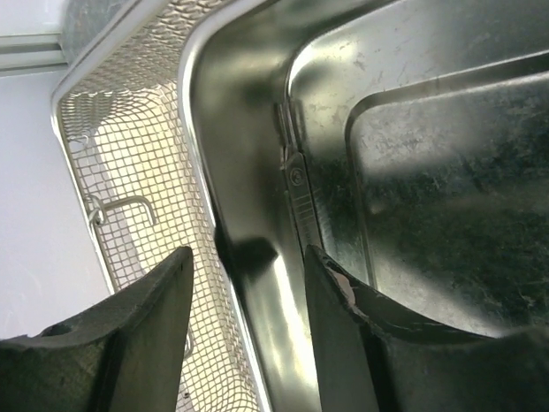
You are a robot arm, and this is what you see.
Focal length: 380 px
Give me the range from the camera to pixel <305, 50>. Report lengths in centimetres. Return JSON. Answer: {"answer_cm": 13.7}
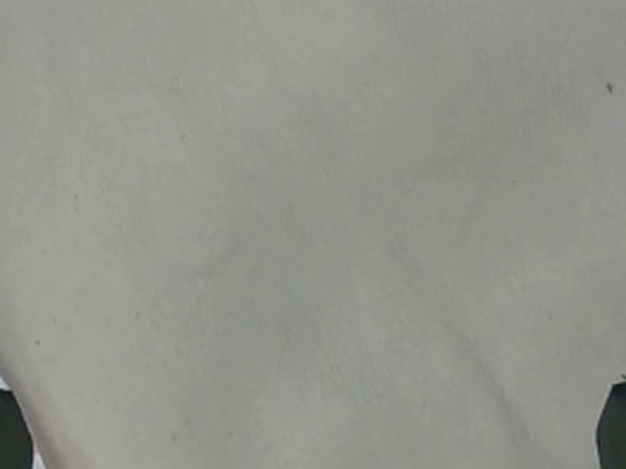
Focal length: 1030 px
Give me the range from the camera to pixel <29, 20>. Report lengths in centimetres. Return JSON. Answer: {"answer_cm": 25.6}
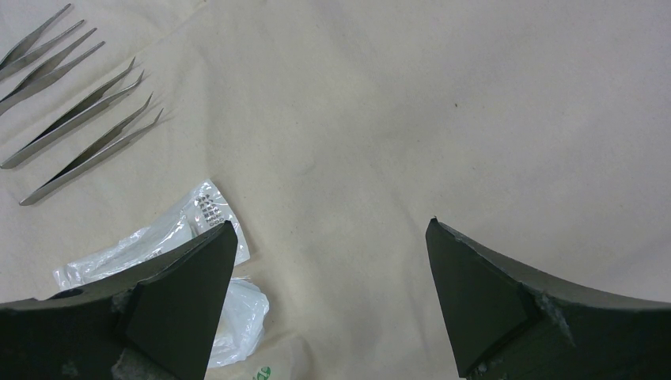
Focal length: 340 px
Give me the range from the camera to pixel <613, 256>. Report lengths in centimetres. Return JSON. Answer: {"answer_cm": 21.2}
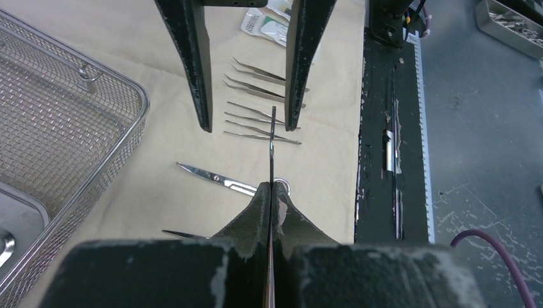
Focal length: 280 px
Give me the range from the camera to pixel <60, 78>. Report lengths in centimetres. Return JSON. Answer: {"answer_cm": 30.3}
